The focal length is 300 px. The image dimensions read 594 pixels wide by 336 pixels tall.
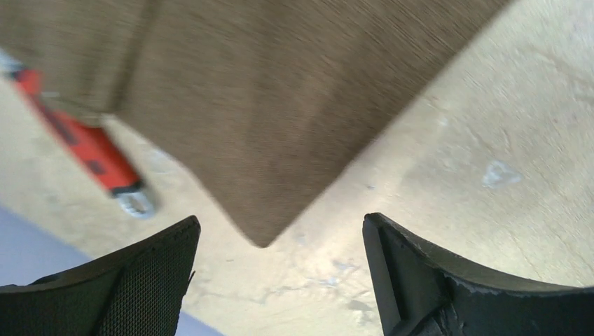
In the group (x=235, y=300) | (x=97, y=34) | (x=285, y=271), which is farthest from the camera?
(x=235, y=300)

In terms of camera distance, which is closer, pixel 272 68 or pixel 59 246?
pixel 272 68

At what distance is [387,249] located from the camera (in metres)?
0.124

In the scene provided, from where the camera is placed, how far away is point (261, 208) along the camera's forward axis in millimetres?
215

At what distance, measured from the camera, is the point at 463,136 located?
148mm

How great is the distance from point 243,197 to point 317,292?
0.108 m

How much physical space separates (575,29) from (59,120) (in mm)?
287

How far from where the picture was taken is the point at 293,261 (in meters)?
0.240

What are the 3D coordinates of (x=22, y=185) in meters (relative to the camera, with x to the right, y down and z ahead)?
(-0.280, 0.015, 0.299)

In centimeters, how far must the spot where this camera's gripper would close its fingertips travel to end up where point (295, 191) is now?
5.1

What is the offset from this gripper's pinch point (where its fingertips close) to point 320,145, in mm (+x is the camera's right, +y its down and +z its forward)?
(19, -39, 26)

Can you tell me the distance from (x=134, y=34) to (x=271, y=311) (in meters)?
0.257

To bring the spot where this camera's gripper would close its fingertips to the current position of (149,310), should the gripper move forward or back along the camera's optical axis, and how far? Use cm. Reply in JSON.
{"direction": "back", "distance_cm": 5.1}

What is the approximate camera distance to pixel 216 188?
21.9 cm

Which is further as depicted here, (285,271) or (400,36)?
(285,271)

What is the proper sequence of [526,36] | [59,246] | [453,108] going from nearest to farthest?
[526,36]
[453,108]
[59,246]

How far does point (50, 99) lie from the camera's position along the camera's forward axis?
7.60 inches

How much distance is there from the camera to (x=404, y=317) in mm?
104

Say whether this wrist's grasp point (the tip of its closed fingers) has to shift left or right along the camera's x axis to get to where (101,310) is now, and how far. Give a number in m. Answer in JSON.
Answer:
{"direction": "left", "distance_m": 0.042}

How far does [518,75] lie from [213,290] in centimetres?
30.0

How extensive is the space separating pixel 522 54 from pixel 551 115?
0.032 metres

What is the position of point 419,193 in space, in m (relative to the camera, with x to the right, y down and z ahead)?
(0.068, 0.013, 0.173)

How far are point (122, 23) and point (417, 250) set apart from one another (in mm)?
190

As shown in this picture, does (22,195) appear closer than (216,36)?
No

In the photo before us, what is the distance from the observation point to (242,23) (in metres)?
0.149

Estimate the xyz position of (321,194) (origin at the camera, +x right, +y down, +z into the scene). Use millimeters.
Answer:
(13, 15, 194)

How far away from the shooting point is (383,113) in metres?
0.153
